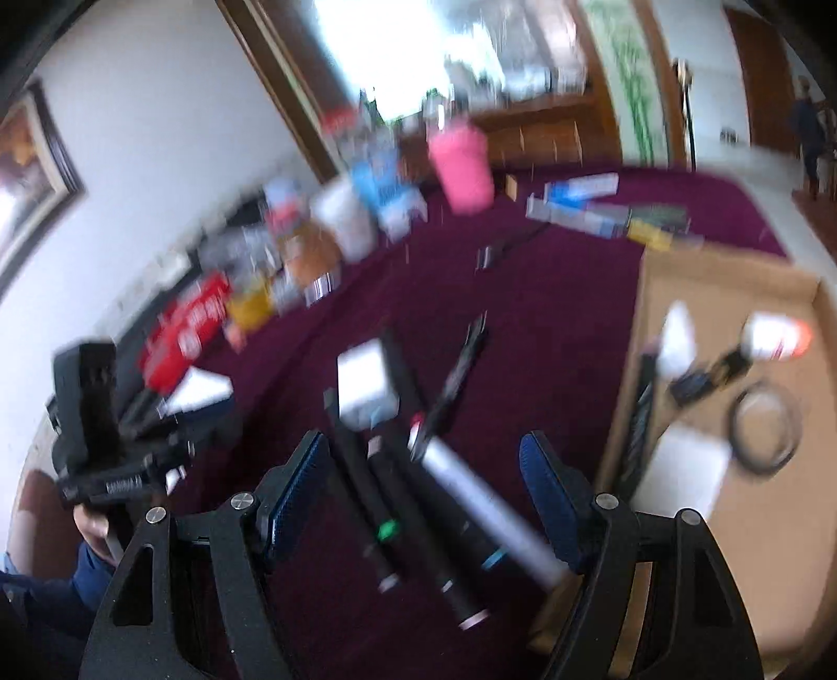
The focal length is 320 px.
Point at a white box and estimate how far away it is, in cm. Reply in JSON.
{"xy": [366, 382], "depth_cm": 25.6}
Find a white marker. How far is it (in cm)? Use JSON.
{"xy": [487, 502], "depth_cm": 17.3}
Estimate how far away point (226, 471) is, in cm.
28.1
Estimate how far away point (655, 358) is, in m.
0.18
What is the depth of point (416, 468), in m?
0.20
